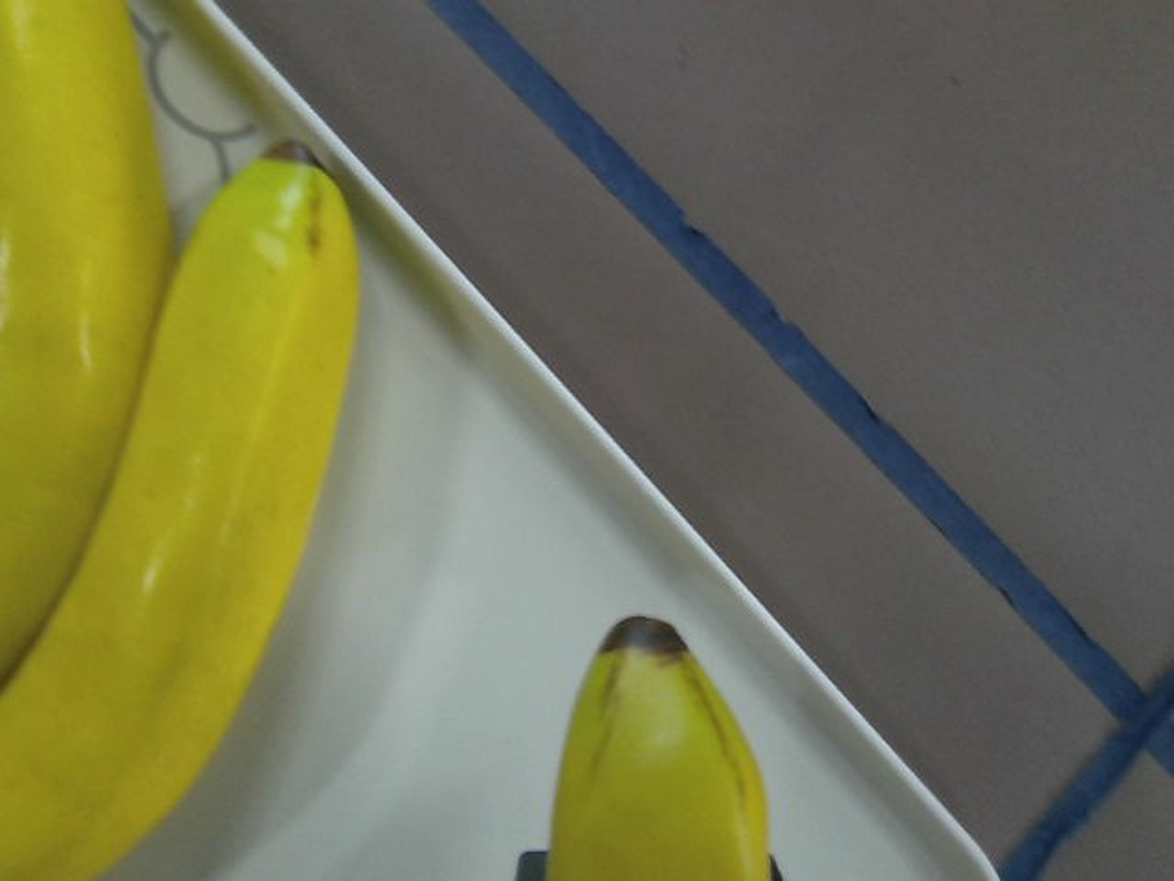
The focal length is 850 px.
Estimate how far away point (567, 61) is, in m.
0.211
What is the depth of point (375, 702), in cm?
19.6
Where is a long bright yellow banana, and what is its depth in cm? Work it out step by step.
Location: (663, 799)
Edges: (564, 748), (749, 748)
Apparent size = 749 - 564 = 185 px
Real size ≈ 2.8 cm
Distance from the camera = focal length · real size / apparent size = 850 · 2.8 / 185 = 12.9 cm
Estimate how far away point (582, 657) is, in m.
0.200
